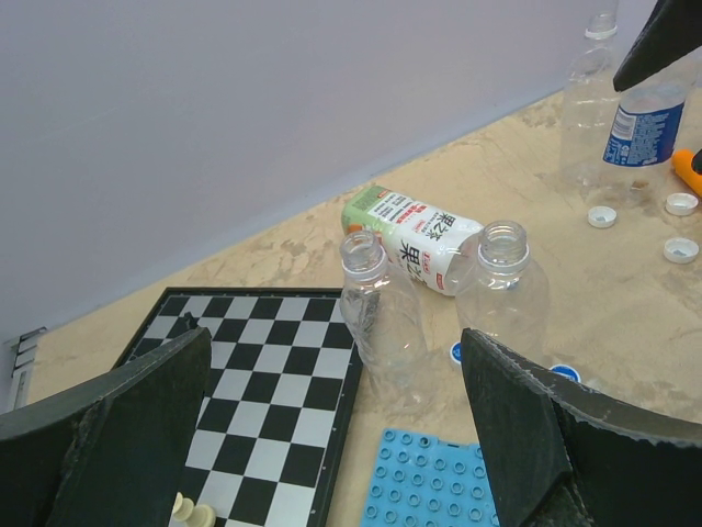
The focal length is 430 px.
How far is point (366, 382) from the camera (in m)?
0.45
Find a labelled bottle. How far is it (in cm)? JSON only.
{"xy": [381, 315], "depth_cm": 30.2}
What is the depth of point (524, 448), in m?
0.09
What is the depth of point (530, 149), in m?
0.68
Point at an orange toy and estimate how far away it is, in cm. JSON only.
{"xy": [683, 156], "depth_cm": 54.2}
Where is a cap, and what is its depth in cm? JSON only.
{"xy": [678, 249], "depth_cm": 46.9}
